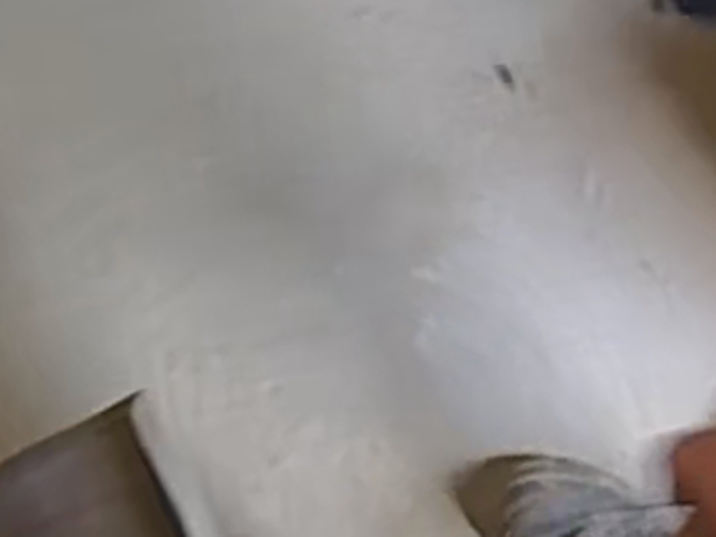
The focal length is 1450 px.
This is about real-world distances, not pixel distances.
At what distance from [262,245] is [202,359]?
4.01 inches

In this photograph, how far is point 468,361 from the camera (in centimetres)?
111.8

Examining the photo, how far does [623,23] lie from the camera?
3.566ft

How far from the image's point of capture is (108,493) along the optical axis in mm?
948

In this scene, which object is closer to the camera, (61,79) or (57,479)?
(57,479)

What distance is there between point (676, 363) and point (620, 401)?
0.054 m

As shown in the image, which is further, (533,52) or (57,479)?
(533,52)

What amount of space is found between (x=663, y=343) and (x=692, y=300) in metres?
0.041

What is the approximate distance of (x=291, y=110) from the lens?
112.0 cm

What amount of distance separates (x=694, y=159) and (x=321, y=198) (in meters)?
0.292

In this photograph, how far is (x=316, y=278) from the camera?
3.743ft

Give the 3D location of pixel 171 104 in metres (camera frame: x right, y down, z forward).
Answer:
(-0.143, -0.126, 1.121)

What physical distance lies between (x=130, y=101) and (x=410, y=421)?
1.089ft

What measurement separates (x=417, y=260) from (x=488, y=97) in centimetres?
13.8

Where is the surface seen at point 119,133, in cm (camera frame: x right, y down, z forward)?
(-18.2, -10.4, 112.3)

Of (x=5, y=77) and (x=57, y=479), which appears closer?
(x=57, y=479)

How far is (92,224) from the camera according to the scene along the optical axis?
1135mm

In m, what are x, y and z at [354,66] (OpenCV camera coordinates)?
(-0.002, -0.155, 1.108)

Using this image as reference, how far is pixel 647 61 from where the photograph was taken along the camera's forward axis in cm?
109.3

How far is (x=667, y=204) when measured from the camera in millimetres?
1115

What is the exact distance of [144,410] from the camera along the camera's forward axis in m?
0.910
